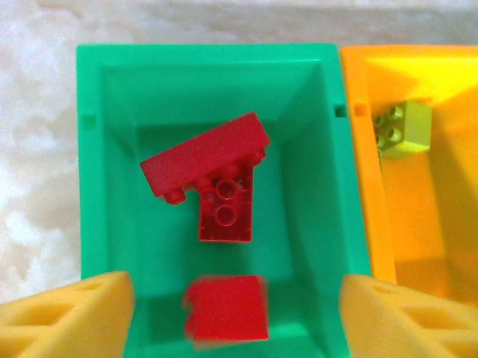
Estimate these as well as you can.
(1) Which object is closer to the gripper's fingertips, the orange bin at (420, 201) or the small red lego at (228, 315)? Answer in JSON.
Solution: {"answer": "small red lego"}
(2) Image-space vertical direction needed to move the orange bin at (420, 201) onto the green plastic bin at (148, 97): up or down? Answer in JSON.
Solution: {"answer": "up"}
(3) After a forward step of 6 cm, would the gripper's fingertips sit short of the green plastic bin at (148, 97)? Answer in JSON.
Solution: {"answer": true}
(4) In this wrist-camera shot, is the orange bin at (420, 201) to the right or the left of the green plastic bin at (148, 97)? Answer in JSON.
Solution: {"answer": "right"}
